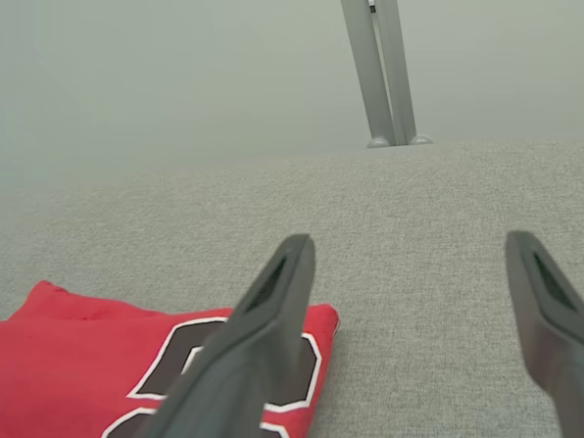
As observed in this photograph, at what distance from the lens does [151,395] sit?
8.76 inches

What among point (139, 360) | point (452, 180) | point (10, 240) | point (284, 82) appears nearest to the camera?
point (139, 360)

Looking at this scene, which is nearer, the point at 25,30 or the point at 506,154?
the point at 506,154

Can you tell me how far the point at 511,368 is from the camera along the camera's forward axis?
209 millimetres

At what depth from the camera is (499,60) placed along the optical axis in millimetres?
631

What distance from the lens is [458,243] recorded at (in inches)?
11.39

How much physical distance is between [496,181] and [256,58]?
520 mm

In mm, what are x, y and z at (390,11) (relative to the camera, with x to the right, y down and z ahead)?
(136, -289, 648)

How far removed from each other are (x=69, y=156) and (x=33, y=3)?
0.921 feet

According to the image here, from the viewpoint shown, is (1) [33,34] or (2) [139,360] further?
(1) [33,34]

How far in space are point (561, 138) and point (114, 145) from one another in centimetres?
79.7

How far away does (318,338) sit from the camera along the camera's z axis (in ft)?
0.77

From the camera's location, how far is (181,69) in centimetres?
81.9

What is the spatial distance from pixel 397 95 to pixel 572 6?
27.0cm

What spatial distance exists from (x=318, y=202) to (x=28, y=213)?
0.32 meters

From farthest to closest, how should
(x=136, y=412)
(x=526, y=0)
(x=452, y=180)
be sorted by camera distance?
(x=526, y=0) > (x=452, y=180) > (x=136, y=412)

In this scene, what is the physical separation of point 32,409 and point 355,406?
142mm

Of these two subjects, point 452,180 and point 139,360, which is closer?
point 139,360

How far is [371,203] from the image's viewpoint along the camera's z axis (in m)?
0.36

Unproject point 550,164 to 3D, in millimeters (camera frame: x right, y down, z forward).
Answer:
(200, -43, 344)

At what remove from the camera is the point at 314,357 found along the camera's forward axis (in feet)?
0.74

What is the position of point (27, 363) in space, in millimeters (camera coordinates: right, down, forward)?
(-125, 69, 261)

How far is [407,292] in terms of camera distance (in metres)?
0.27
